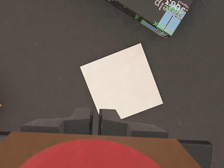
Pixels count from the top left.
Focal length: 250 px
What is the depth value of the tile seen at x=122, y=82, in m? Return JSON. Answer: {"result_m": 0.264}
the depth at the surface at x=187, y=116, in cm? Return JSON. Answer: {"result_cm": 27.3}
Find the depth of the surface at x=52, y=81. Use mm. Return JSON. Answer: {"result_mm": 268}
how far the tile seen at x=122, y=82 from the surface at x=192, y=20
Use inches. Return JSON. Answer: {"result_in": 3.8}
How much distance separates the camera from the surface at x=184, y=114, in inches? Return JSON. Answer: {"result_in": 10.8}
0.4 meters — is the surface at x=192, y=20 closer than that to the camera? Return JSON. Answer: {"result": true}
